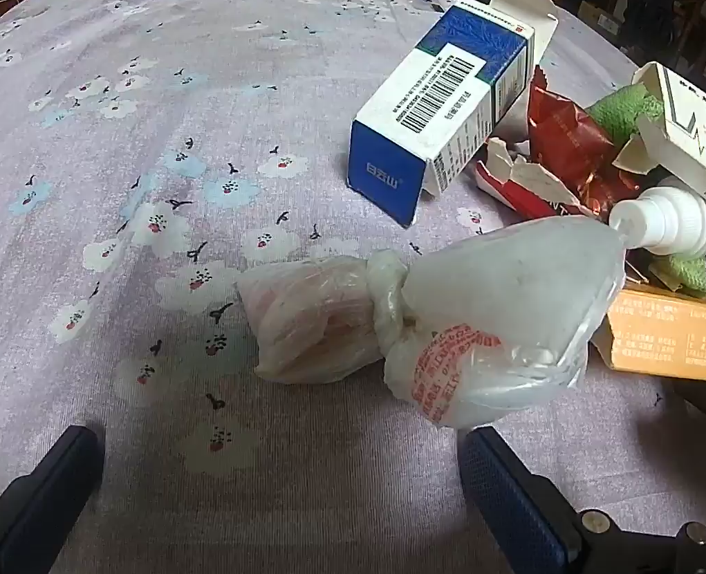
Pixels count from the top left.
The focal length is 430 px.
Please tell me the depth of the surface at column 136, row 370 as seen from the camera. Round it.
5 inches
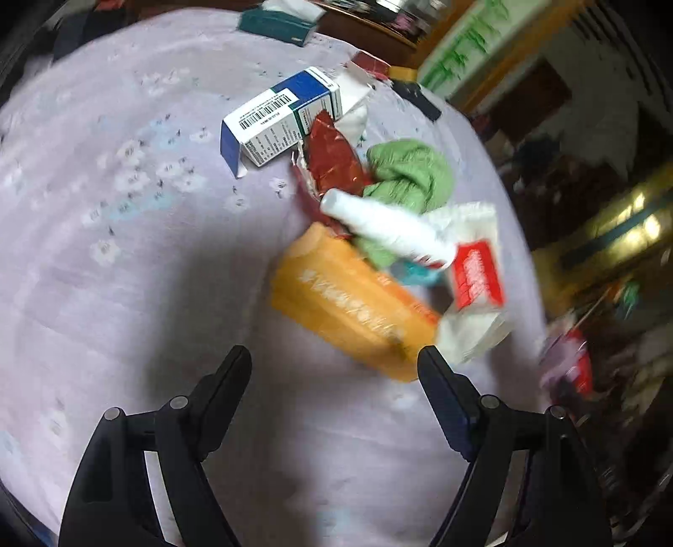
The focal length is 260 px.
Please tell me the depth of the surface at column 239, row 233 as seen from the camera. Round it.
6 inches
